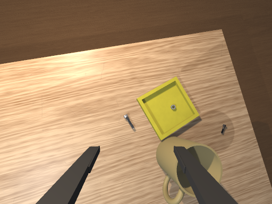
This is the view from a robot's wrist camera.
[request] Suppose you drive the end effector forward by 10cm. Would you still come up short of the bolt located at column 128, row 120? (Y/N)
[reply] Y
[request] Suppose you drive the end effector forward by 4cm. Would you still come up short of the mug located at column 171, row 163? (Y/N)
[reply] Y
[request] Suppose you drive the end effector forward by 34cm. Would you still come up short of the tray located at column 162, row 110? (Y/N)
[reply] N
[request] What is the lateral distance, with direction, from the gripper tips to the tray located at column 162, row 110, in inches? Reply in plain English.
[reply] The sideways correction needed to align the end effector with the tray located at column 162, row 110 is 2.4in right.
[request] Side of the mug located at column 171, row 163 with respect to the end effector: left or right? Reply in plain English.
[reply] To center on the mug located at column 171, row 163, the arm must translate right.
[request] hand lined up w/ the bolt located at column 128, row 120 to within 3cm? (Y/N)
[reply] N
